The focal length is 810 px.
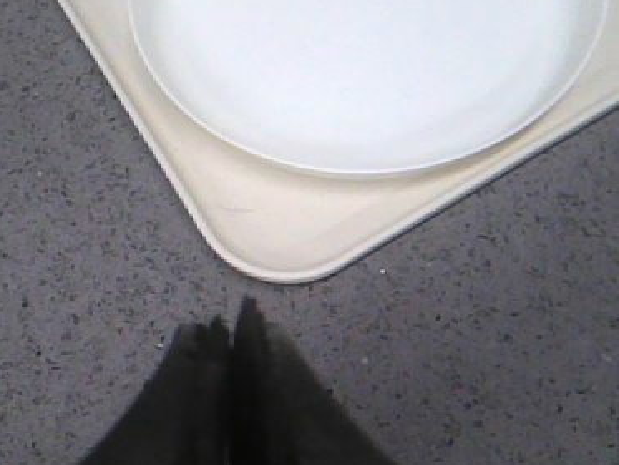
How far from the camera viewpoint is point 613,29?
325 mm

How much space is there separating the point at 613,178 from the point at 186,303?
0.157 meters

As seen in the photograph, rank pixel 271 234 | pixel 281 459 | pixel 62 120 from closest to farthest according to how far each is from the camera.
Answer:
pixel 281 459
pixel 271 234
pixel 62 120

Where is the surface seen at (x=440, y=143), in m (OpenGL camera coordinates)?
(0.048, 0.033, -0.304)

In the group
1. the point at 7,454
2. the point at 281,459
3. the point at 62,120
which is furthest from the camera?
the point at 62,120

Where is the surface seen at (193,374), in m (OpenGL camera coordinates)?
(-0.015, -0.018, -0.104)

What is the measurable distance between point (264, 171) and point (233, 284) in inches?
1.80

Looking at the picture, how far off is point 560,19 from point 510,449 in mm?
165

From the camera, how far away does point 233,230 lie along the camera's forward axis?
0.959 ft

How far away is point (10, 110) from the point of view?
0.321 m

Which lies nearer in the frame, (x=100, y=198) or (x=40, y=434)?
(x=40, y=434)

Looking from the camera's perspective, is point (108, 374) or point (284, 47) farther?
point (284, 47)

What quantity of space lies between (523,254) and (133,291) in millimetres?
136

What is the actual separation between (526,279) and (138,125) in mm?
150

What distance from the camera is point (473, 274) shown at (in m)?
0.285

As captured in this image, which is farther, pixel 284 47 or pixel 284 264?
pixel 284 47

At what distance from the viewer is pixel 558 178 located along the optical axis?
0.300 meters

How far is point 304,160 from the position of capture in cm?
29.9

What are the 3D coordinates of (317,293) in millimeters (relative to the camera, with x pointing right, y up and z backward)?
(3, -21, -284)

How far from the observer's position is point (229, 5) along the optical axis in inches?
13.27

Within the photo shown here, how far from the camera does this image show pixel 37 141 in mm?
314

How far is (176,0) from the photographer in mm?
336

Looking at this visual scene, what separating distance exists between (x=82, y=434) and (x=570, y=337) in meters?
0.161
